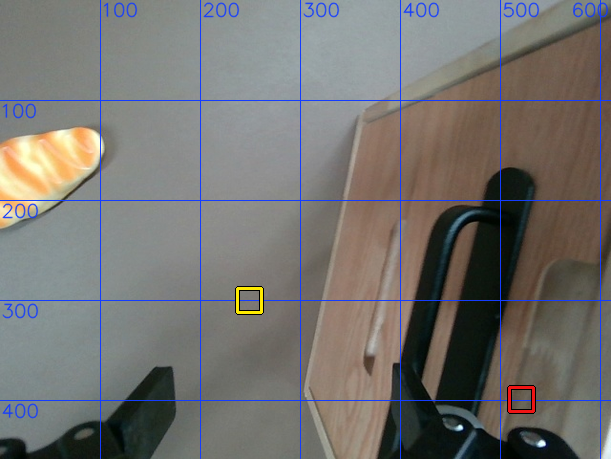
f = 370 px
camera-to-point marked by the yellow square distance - 42 centimetres.
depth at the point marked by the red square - 15 centimetres.
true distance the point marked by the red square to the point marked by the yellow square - 31 centimetres.
